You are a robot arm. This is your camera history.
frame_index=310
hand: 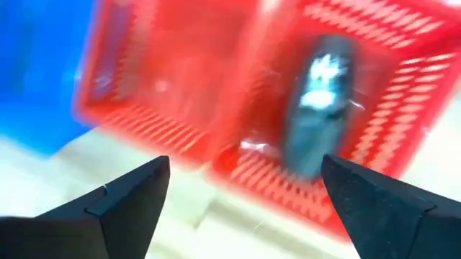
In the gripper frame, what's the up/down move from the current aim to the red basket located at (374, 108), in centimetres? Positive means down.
-0.7
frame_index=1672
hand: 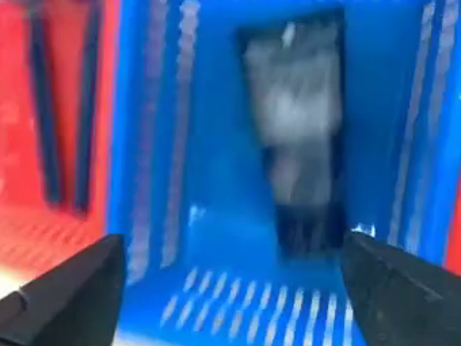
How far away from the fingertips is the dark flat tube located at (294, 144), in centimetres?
7.3
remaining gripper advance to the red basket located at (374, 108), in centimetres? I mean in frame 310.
8.5
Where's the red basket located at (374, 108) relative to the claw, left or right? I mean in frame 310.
right
